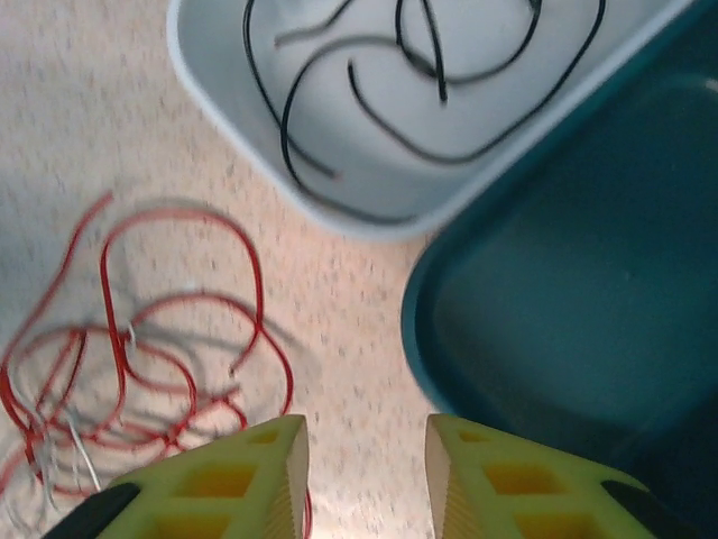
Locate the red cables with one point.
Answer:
(259,292)

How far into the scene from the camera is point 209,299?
246 millimetres

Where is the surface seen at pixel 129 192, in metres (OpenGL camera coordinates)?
(-0.134, 0.047, -0.253)

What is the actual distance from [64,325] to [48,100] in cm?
13.5

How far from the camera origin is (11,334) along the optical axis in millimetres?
250

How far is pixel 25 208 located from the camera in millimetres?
255

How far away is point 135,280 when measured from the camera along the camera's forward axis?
0.817ft

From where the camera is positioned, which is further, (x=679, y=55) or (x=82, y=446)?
(x=82, y=446)

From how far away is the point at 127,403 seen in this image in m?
0.243

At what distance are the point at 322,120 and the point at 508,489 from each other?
0.217 metres

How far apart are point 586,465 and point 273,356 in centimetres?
19.3

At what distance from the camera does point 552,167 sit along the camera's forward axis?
0.234 meters

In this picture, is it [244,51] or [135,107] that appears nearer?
[244,51]

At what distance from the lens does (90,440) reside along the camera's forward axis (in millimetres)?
243

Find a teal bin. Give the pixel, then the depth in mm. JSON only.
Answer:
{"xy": [561, 281], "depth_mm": 234}

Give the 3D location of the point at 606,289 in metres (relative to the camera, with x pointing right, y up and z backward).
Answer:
(0.131, -0.008, -0.233)

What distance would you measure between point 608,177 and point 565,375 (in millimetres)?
109

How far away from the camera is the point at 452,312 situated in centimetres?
23.5
